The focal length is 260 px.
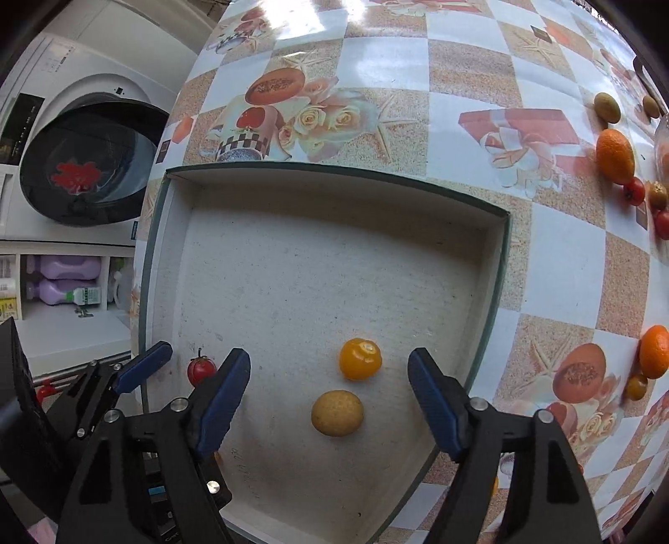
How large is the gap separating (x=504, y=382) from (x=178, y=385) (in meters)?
0.25

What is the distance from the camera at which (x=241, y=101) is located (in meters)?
0.16

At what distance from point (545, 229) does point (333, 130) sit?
0.14 metres

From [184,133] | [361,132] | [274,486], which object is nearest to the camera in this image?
[361,132]

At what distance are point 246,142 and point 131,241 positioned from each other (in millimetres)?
824

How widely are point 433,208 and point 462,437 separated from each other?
0.10 metres

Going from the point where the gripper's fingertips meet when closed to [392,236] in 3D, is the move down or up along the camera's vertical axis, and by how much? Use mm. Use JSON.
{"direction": "up", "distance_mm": 62}

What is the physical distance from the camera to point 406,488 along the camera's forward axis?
106 millimetres

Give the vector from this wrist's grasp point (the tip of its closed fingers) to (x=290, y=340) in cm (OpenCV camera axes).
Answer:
(-2.3, -0.4, 2.0)

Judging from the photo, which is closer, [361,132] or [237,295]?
[361,132]

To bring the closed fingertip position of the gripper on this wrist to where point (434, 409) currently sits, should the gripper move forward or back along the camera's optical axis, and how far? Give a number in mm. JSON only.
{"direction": "back", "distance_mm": 48}

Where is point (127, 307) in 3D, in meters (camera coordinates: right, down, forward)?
(-0.734, 0.078, 0.727)

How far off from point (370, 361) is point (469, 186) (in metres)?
0.11

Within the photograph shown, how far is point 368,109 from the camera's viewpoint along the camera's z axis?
0.13 metres

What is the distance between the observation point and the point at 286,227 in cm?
14.8

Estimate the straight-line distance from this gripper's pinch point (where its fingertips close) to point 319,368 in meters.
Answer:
0.02

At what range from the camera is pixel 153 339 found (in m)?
0.17

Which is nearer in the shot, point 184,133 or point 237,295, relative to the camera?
point 237,295

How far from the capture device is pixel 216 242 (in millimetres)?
166

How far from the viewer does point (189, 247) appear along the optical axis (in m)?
0.18

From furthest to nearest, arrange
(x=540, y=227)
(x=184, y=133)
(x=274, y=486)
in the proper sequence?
1. (x=184, y=133)
2. (x=274, y=486)
3. (x=540, y=227)

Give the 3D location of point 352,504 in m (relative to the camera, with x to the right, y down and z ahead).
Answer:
(0.018, 0.163, 0.140)

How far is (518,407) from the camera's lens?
0.11 m

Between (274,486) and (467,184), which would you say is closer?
(467,184)

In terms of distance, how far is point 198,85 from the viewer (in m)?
0.18

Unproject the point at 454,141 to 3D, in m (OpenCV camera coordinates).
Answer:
(0.073, -0.083, 0.118)

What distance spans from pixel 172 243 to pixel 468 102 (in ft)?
0.77
